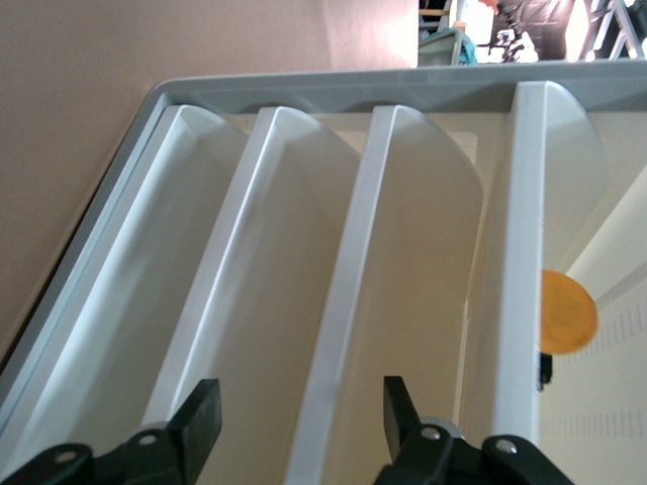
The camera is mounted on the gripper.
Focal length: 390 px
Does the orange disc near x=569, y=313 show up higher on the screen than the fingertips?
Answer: yes
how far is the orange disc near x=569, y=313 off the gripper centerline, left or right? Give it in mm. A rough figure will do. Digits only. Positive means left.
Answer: -111
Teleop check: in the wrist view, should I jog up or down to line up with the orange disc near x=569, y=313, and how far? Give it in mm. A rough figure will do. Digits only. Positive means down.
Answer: -35
